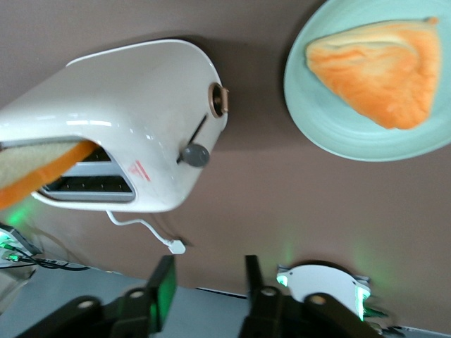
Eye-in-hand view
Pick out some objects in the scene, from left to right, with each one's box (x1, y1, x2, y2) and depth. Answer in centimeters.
1. bread slice: [0, 141, 97, 209]; 21.4 cm
2. white toaster: [0, 39, 228, 212]; 22.1 cm
3. light blue plate: [284, 0, 451, 161]; 32.7 cm
4. bread slice: [306, 18, 441, 129]; 23.8 cm

